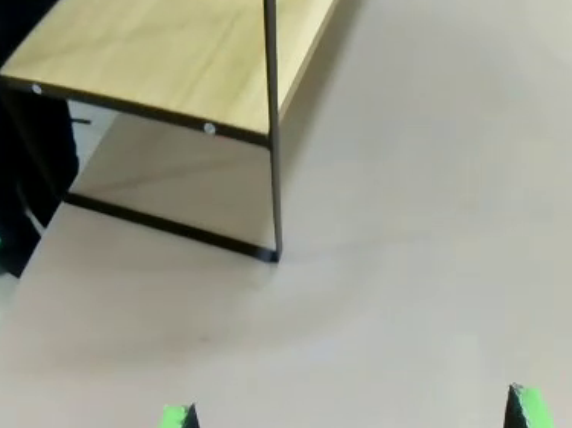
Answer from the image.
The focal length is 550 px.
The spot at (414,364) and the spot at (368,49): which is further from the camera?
the spot at (368,49)
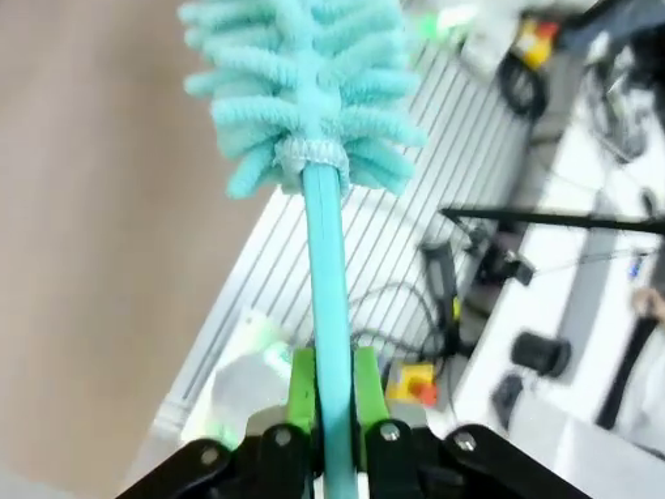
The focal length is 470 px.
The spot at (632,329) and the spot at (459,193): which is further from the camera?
the spot at (632,329)
